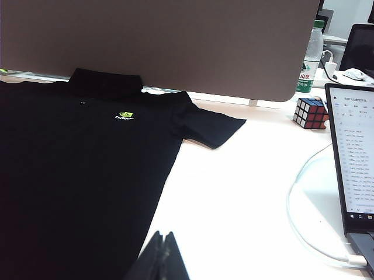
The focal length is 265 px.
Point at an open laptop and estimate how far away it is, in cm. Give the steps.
Pixel: (353, 164)
Endpoints: (349, 86), (349, 241)
Apparent span = 241 - 86 = 155 px
Physical span ≈ 21.7 cm
Depth = focal length × physical span / apparent span = 265 × 21.7 / 155 = 37.1 cm
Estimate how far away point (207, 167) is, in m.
0.440
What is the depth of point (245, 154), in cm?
49.1
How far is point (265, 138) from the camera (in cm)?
56.4
